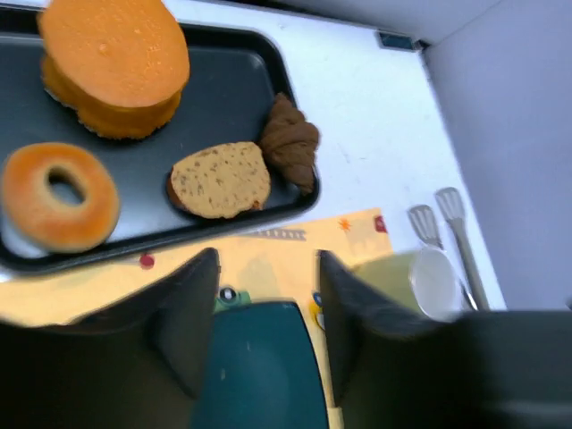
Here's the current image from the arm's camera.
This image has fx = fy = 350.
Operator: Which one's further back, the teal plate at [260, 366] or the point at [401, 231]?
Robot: The point at [401, 231]
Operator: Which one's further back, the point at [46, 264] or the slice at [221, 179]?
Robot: The slice at [221, 179]
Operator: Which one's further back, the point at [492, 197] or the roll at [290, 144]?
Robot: The point at [492, 197]
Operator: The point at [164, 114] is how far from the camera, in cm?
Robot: 34.6 centimeters
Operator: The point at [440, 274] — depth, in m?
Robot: 0.385 meters
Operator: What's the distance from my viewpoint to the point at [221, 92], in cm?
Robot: 42.2 centimeters
